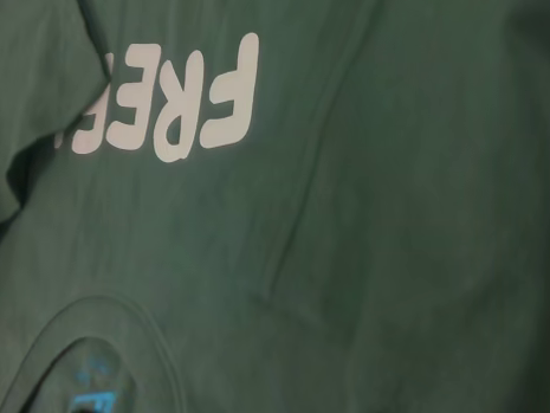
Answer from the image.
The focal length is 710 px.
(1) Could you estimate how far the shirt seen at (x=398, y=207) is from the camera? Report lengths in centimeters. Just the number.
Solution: 22.5
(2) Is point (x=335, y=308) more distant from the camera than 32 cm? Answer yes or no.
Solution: No
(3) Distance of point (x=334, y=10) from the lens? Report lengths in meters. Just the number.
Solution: 0.261
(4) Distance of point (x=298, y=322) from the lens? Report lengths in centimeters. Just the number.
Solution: 25.2
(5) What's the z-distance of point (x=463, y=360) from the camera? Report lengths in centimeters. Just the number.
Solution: 19.9
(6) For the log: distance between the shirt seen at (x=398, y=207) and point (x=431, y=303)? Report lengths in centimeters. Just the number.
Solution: 3.3
